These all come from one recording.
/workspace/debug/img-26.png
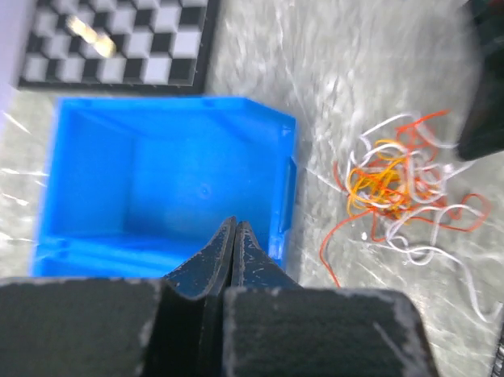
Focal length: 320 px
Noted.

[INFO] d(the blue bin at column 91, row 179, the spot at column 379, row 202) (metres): 0.315
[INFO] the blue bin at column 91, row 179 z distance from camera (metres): 0.355
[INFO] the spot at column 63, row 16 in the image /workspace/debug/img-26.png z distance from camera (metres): 0.462
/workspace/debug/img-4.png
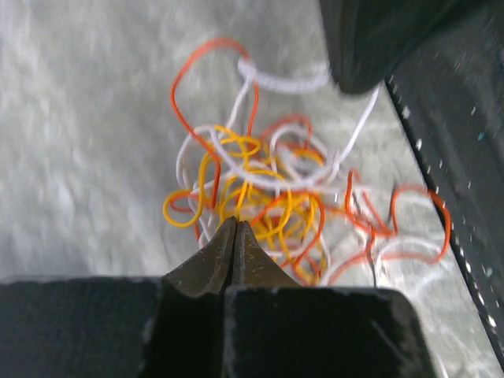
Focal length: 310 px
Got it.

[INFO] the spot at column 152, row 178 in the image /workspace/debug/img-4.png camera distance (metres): 0.190
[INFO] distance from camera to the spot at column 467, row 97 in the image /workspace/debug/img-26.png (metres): 0.317
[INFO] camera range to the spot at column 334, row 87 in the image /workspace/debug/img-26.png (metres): 0.357
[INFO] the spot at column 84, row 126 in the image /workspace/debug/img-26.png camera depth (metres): 0.340
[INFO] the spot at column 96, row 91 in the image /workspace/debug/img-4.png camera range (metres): 0.187
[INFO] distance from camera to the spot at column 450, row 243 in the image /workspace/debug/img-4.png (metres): 0.190
